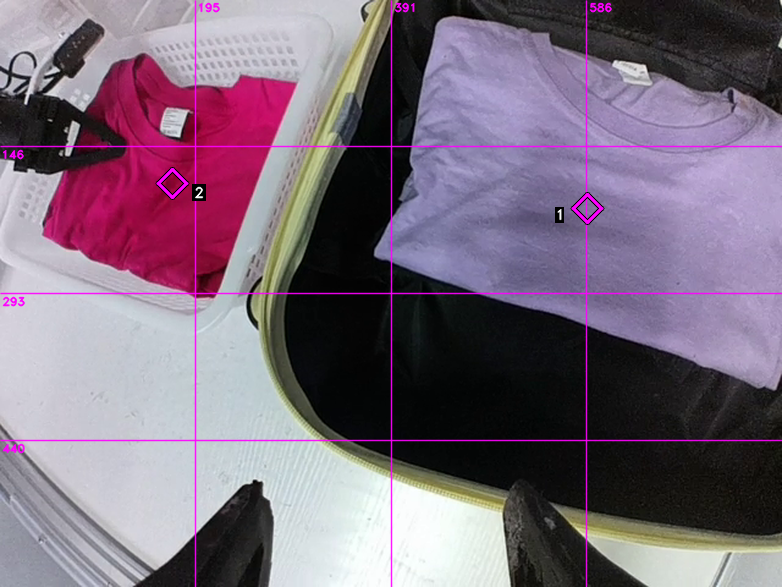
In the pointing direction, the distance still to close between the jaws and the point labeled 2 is 12 inches.
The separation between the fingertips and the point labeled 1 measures 9 inches.
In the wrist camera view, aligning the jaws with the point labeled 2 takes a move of 8 inches to the left and 1 inch up.
